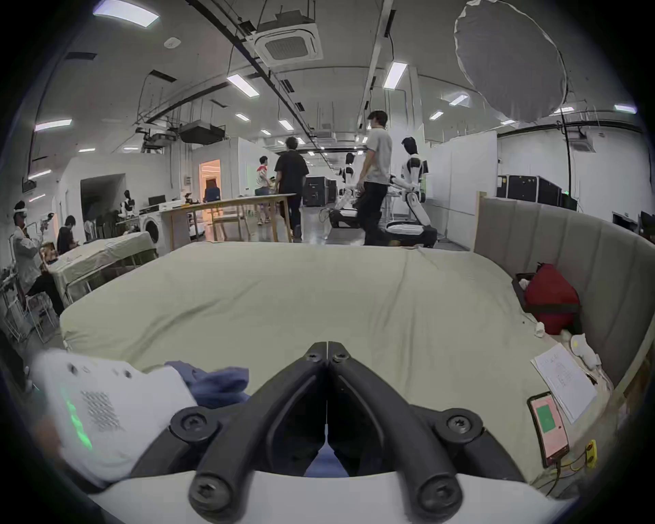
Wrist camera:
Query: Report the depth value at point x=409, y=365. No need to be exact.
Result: 12 in.
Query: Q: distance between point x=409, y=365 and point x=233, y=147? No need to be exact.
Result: The distance is about 310 in.
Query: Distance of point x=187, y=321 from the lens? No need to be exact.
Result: Roughly 16 in from the viewpoint.
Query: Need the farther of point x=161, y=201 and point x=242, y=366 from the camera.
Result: Looks like point x=161, y=201.
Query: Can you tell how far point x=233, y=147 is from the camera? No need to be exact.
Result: Somewhere near 226 in.
